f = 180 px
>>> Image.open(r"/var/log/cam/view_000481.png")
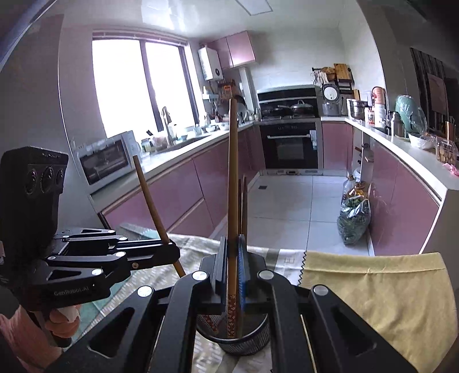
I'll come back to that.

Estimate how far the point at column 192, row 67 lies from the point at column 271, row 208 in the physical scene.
The point at column 192, row 67 lies at a distance from the point at column 271, row 208 of about 7.0 feet.
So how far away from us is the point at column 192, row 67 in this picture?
From the lens, the point at column 192, row 67 is about 6.3 feet away.
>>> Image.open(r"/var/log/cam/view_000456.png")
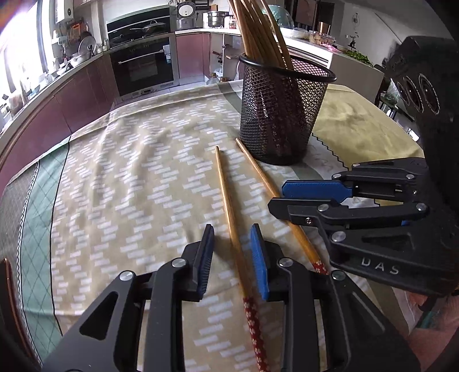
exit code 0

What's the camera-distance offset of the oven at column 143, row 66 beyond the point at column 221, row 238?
From the viewpoint, the oven at column 143, row 66 is farther than the point at column 221, row 238 by approximately 4.9 feet.
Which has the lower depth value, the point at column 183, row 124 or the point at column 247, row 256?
Comparing the point at column 183, row 124 with the point at column 247, row 256, the nearer to the camera is the point at column 247, row 256.
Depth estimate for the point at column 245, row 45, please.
The point at column 245, row 45 is at a depth of 0.4 feet.
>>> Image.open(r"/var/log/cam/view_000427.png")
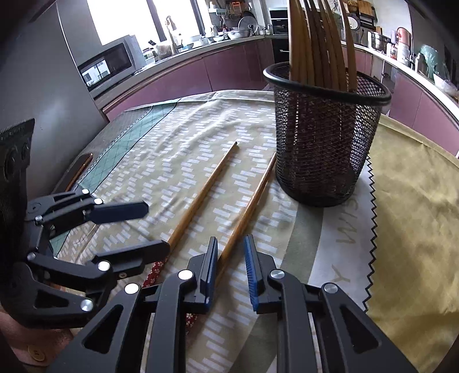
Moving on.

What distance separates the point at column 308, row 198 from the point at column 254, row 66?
The 3D distance between the point at column 308, row 198 and the point at column 254, row 66 comes to 6.6 feet.
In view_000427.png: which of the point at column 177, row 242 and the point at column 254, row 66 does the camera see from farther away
As for the point at column 177, row 242 and the point at column 254, row 66, the farther away is the point at column 254, row 66.
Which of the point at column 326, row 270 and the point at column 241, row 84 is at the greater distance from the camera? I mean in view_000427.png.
Depth comparison of the point at column 326, row 270 and the point at column 241, row 84: the farther is the point at column 241, row 84.
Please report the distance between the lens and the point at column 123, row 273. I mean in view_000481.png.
The distance from the camera to the point at column 123, row 273 is 0.3 feet.
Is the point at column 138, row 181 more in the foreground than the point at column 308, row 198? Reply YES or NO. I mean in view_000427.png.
NO
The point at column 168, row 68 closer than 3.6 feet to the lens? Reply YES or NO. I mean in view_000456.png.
NO
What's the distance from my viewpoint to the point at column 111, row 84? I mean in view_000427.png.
Relative to the camera, the point at column 111, row 84 sits at a depth of 1.9 feet.
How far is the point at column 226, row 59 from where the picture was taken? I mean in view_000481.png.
The photo places the point at column 226, row 59 at a depth of 6.8 feet.
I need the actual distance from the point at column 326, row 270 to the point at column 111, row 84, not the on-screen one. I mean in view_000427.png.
The point at column 326, row 270 and the point at column 111, row 84 are 3.4 feet apart.
